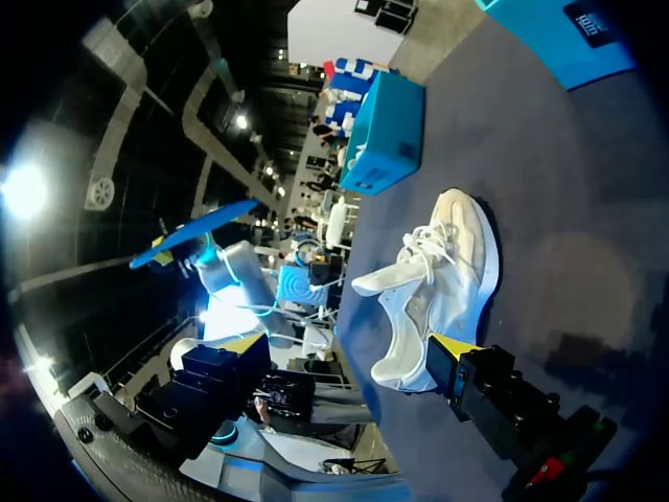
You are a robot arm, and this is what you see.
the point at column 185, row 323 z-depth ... 5462 mm
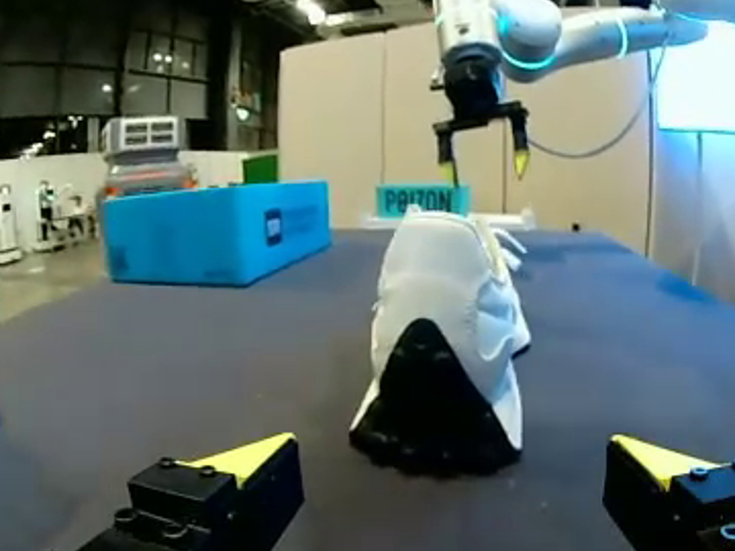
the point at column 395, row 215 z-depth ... 2020 mm
